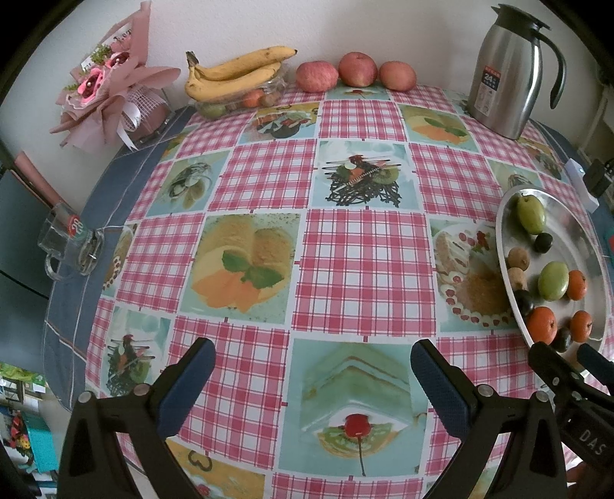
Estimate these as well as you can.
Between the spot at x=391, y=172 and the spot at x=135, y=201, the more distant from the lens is the spot at x=135, y=201.
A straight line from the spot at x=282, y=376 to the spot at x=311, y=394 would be 0.028 m long.
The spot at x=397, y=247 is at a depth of 0.213 m.
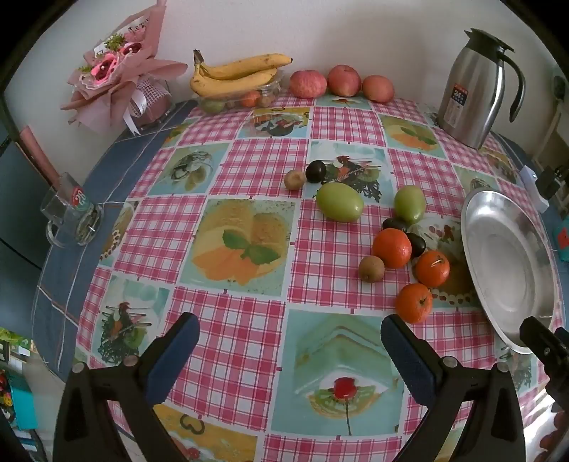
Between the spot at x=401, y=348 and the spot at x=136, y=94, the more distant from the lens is the spot at x=136, y=94.
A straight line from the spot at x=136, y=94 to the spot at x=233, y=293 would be 0.474 m long.
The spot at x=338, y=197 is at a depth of 0.214 m.
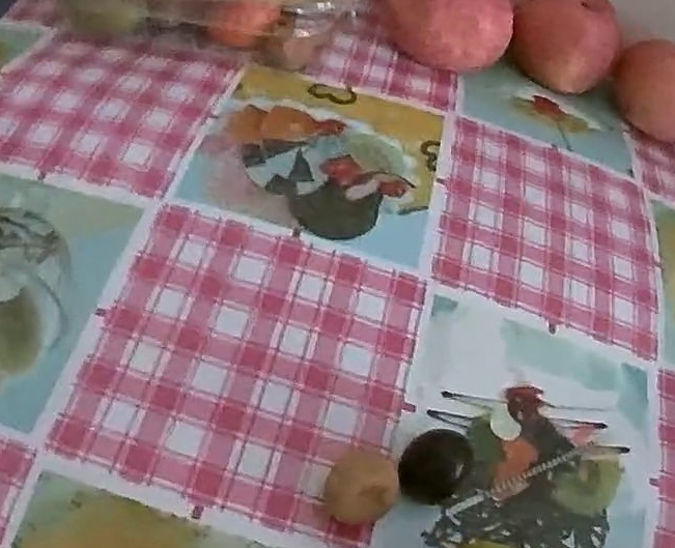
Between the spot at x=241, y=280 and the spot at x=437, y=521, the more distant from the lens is the spot at x=241, y=280.
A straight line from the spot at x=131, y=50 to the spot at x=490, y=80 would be 0.225 m long.
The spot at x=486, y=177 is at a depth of 0.332 m.
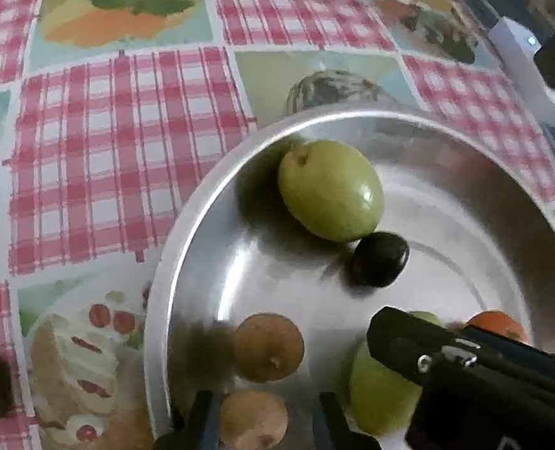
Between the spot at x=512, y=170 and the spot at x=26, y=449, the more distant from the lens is the spot at x=512, y=170.
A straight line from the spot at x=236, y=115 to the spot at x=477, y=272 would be 0.158 m long.
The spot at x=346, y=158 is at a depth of 0.153 m.
